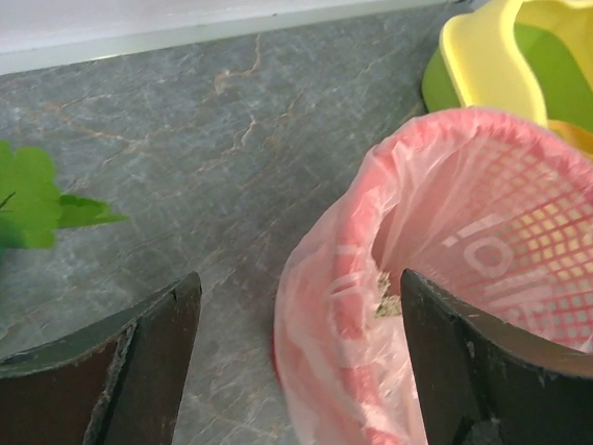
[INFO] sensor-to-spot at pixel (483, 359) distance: 8.0 cm
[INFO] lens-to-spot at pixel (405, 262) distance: 37.6 cm
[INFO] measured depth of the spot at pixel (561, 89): 61.6 cm
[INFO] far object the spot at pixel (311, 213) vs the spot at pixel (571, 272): the spot at pixel (311, 213)
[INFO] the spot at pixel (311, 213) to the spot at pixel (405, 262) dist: 11.5 cm
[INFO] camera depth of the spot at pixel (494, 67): 44.5 cm
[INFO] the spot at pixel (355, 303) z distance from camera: 17.0 cm
